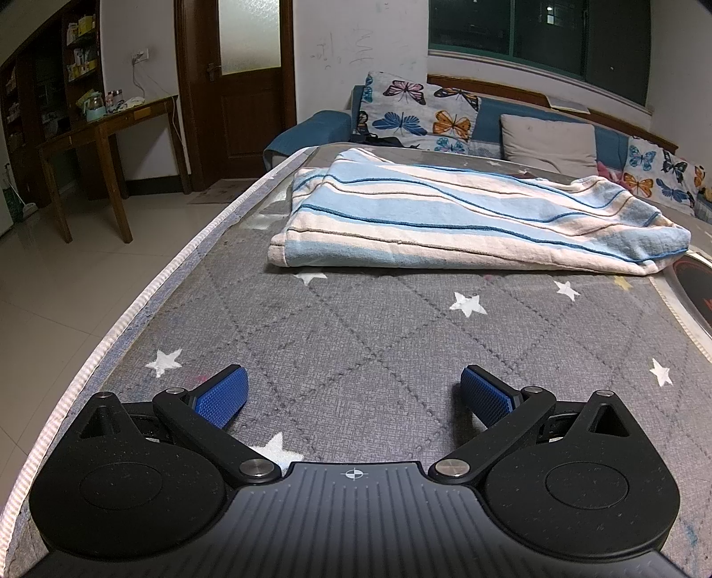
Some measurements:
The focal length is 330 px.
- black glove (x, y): No black glove in view
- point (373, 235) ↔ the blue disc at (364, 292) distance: No blue disc in this image
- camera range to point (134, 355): 17.0 cm
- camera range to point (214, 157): 220.4 cm
